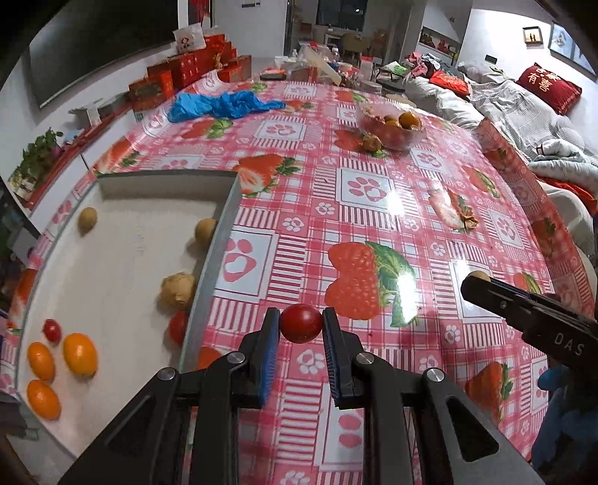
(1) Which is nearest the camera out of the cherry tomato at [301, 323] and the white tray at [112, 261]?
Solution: the cherry tomato
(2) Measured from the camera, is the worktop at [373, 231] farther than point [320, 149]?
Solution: no
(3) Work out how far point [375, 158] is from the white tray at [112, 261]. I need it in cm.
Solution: 35.7 cm
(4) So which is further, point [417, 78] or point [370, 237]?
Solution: point [417, 78]
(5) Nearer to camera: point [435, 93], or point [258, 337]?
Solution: point [258, 337]
